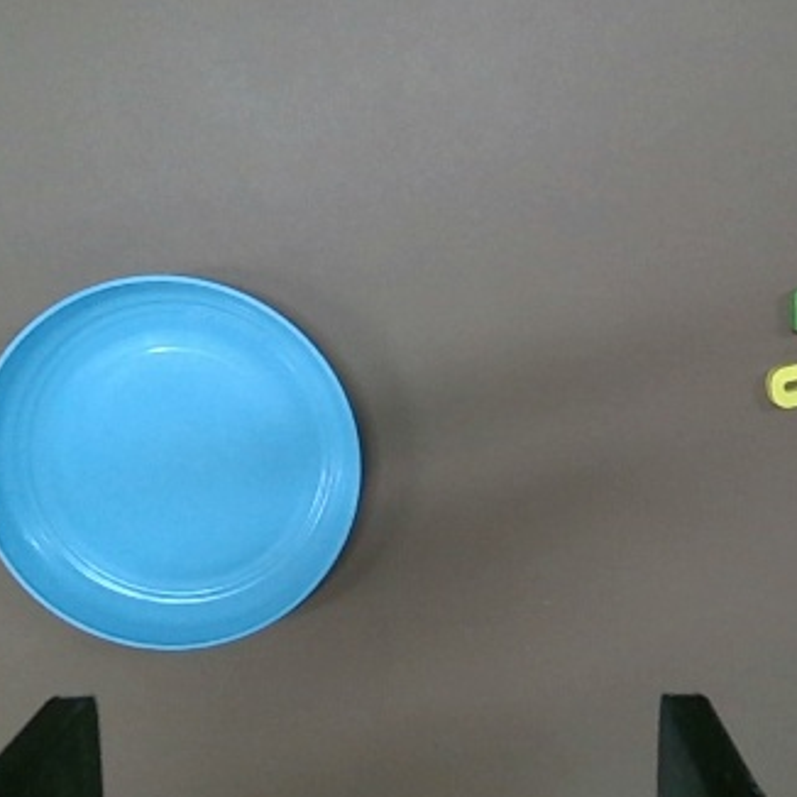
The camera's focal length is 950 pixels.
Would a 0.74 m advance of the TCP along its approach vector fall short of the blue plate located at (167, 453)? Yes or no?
no

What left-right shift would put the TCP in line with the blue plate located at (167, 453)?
left by 14 cm

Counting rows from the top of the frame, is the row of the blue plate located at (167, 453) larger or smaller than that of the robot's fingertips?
smaller

